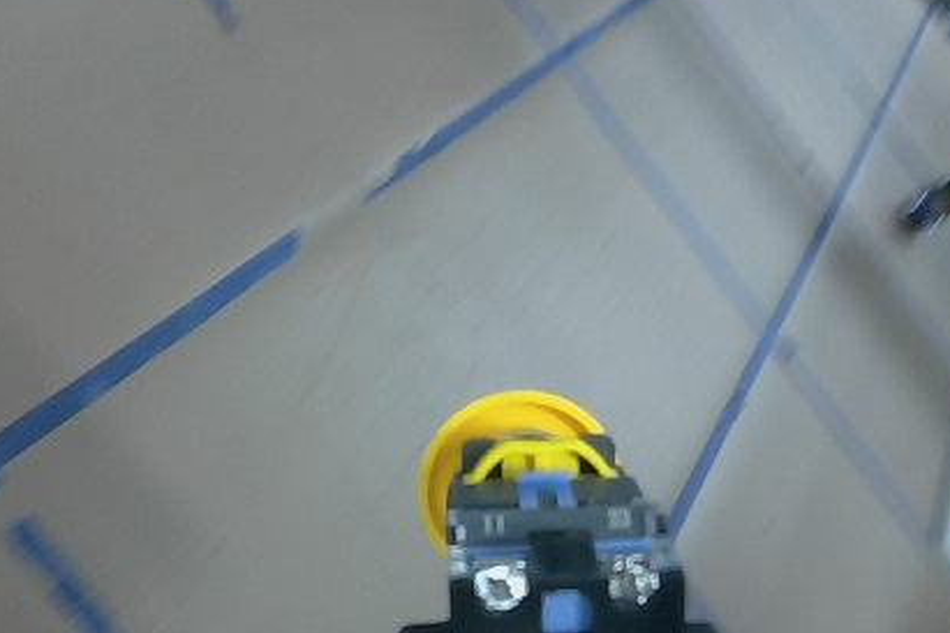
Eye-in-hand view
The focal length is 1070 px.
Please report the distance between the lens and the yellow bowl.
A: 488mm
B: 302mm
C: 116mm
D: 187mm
D: 187mm
